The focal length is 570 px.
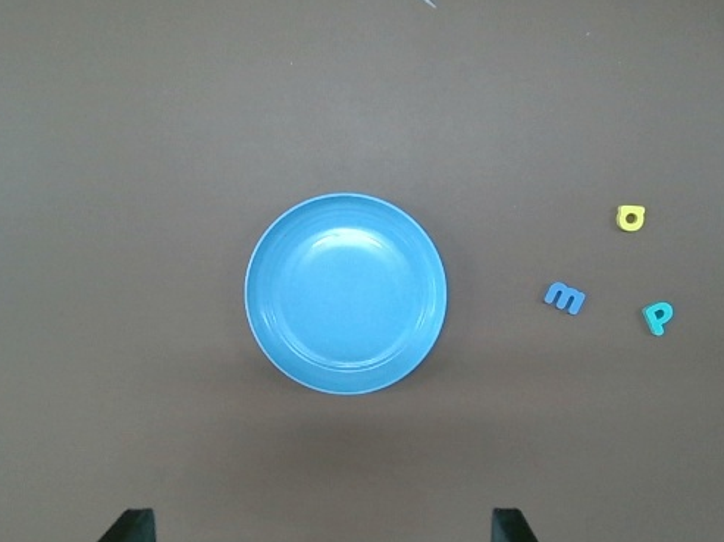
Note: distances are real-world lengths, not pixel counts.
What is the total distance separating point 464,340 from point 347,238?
15.8 cm

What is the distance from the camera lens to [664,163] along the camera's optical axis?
0.561m

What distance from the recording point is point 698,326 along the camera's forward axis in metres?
0.570

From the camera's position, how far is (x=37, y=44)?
0.574m

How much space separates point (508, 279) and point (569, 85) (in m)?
0.195

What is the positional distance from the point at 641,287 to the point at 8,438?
68.6 cm

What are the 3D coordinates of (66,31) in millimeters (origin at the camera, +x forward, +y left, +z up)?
(572, 291, 236)

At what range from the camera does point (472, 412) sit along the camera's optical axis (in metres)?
0.584

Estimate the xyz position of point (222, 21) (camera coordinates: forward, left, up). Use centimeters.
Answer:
(56.7, 13.6, 24.2)

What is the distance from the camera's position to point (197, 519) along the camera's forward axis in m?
0.602

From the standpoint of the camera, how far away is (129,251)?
0.585 meters

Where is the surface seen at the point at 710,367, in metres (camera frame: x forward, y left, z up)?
(0.572, -0.356, -0.099)

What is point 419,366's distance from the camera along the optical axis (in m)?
0.583

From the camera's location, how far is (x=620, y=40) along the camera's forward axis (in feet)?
1.822

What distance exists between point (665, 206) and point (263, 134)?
0.404 metres

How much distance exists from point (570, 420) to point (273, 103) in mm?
441

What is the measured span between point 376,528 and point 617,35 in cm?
55.2

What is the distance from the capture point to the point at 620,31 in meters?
0.555
